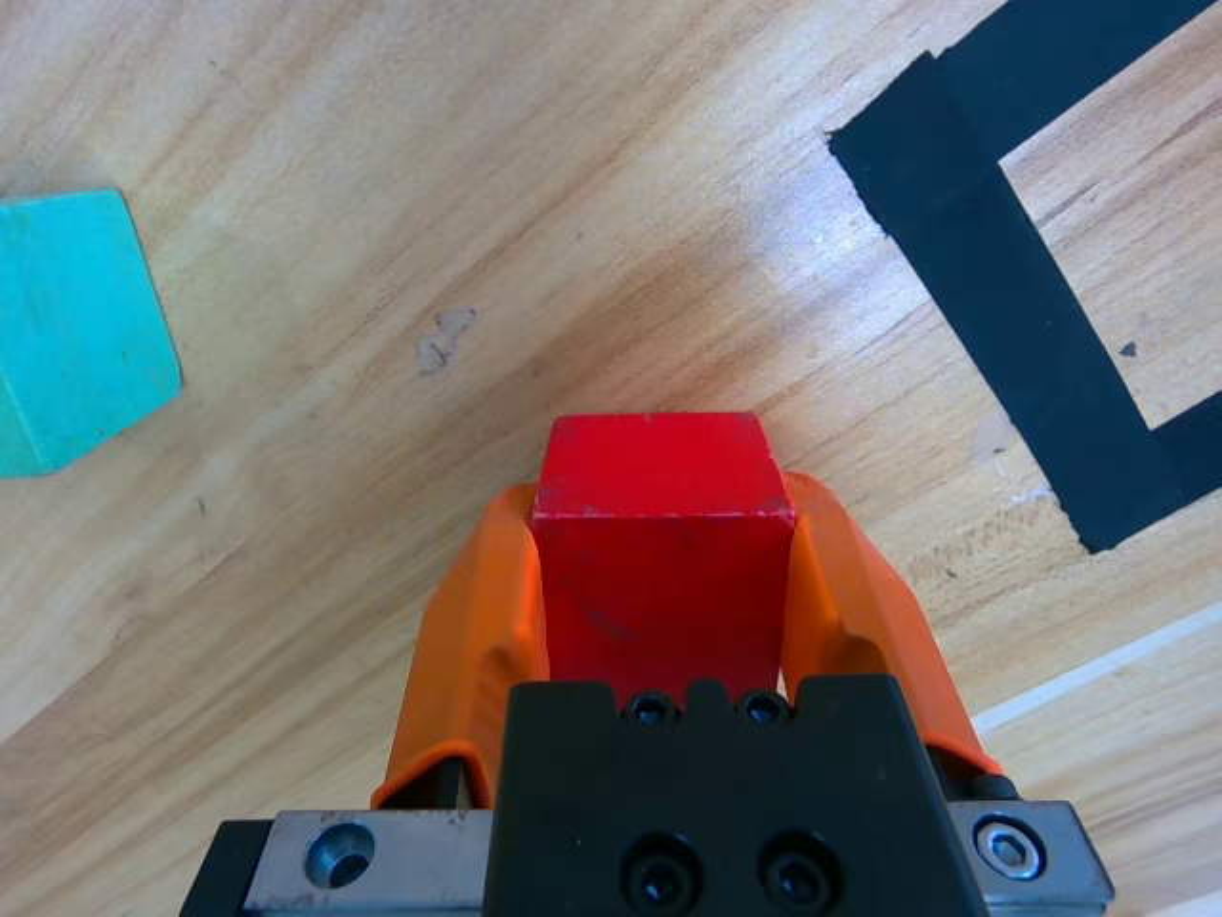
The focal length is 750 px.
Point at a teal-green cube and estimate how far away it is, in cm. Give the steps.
Location: (86, 348)
Edges: (90, 191), (90, 449)
Span in the image = 449 − 191 = 258 px
Physical span ≈ 4.5 cm
Depth = focal length × physical span ÷ span in the image = 750 × 4.5 ÷ 258 = 13.1 cm
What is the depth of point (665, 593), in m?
0.121
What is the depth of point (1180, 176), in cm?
12.4
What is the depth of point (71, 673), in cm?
19.4
